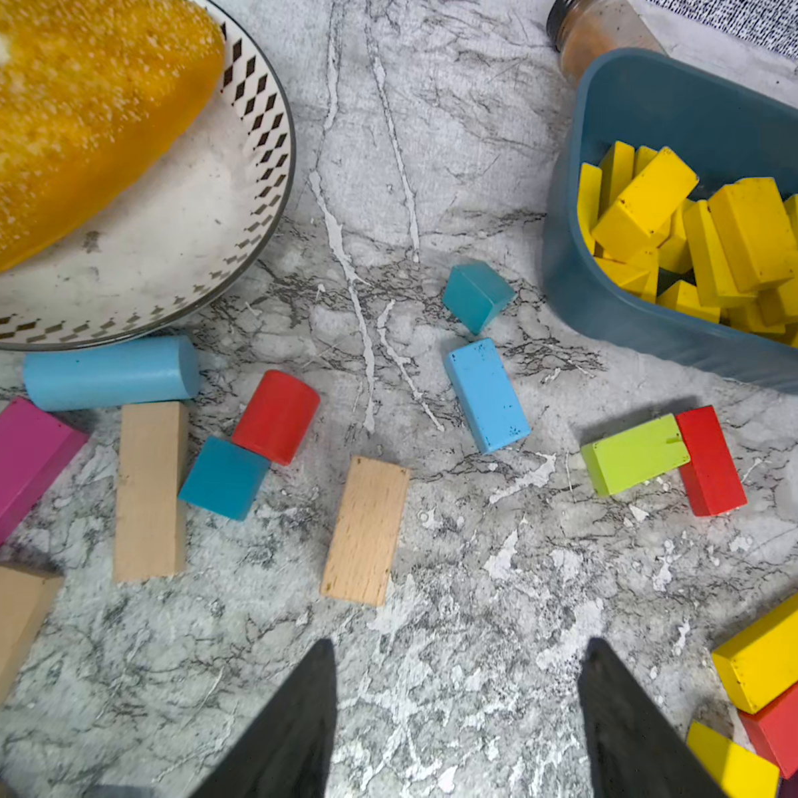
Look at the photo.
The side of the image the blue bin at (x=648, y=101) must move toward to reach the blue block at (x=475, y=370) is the left.
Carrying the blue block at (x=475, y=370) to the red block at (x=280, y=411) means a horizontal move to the left in the frame.
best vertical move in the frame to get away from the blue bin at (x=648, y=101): down
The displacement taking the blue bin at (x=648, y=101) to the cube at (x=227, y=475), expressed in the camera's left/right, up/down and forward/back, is 22.7 centimetres left, 20.9 centimetres down and 7.2 centimetres back.
